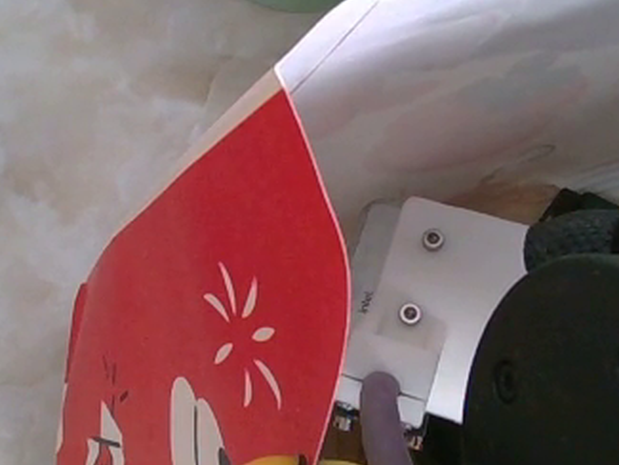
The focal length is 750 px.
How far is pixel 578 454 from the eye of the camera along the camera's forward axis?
0.090m

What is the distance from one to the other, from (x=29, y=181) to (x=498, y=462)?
292 millimetres

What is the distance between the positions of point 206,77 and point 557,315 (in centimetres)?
31.3

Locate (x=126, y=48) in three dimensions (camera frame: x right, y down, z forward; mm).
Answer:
(-92, -93, 377)

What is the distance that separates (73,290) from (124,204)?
0.155ft

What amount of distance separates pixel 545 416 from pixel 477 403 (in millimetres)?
18

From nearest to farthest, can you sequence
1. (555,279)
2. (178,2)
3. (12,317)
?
(555,279) < (12,317) < (178,2)

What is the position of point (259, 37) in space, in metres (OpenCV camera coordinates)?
(-0.026, -0.103, 0.397)

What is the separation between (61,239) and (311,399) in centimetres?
27.4

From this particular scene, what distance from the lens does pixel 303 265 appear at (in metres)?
0.098

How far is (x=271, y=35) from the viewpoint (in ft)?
1.308

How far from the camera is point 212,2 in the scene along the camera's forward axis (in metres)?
0.395

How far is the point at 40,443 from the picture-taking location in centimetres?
32.0

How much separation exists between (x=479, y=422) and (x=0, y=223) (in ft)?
0.927

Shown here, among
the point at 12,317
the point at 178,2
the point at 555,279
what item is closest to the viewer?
the point at 555,279

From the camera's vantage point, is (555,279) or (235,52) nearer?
(555,279)

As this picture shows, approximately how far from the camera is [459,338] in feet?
0.596

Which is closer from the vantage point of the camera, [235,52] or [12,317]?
[12,317]

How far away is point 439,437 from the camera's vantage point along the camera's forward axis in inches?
6.91

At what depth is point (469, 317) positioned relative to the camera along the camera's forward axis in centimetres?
18.4

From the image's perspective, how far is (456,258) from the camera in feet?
0.619

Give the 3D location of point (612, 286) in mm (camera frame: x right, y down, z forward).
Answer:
(35, 6, 86)
